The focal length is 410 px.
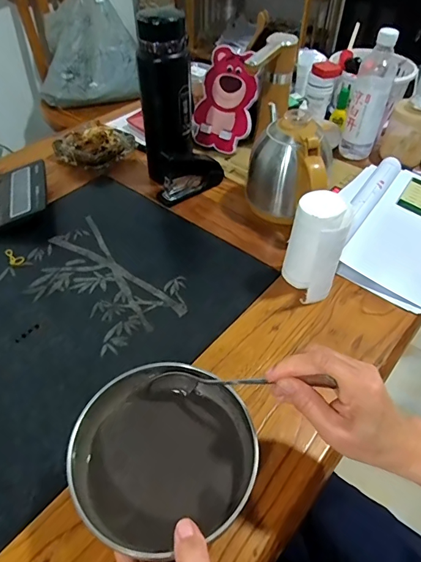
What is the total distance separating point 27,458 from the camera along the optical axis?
43.2 centimetres

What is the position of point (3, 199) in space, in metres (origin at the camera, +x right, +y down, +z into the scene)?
(-0.346, -0.137, 0.694)

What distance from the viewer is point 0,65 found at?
4.992ft

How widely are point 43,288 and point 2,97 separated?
1334 millimetres

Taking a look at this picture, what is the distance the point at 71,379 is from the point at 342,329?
1.125 feet

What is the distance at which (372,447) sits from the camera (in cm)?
32.8

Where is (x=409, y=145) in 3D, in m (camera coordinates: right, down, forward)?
(0.391, -0.267, 0.815)

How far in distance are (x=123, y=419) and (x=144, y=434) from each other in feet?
0.082

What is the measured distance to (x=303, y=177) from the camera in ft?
1.985

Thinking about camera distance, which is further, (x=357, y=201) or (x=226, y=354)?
(x=357, y=201)

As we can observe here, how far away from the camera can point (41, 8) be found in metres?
1.508

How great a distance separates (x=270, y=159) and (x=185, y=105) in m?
0.170

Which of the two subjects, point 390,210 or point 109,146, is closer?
point 390,210

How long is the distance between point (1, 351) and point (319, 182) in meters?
0.483

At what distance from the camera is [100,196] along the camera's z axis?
2.482 ft

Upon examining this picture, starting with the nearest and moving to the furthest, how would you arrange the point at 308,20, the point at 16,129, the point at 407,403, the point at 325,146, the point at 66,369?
the point at 66,369 < the point at 325,146 < the point at 407,403 < the point at 16,129 < the point at 308,20

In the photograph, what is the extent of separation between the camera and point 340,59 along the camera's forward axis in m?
0.848

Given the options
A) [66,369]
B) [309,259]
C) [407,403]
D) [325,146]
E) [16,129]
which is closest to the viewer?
[66,369]

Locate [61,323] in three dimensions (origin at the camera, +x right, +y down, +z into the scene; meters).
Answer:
(-0.200, 0.057, 0.555)

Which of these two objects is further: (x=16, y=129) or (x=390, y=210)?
(x=16, y=129)

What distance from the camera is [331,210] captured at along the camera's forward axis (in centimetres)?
51.7

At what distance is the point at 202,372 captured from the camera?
397 mm

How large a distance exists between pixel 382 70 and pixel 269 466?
0.687 metres
